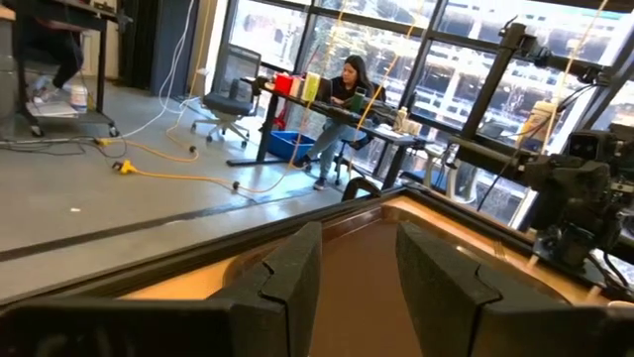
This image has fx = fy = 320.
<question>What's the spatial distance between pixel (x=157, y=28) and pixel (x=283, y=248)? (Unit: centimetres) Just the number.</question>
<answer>448</answer>
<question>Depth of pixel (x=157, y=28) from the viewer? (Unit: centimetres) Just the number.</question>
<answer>372</answer>
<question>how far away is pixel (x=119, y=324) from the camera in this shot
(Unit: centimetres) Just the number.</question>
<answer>4</answer>
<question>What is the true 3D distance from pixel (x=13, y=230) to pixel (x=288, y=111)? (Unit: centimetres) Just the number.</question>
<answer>271</answer>
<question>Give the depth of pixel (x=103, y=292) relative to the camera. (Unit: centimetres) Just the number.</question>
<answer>27</answer>
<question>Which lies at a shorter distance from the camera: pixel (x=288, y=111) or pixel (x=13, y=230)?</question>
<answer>pixel (x=13, y=230)</answer>
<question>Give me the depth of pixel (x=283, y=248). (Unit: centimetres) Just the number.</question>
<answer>8</answer>
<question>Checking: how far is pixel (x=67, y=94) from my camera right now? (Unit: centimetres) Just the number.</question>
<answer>259</answer>
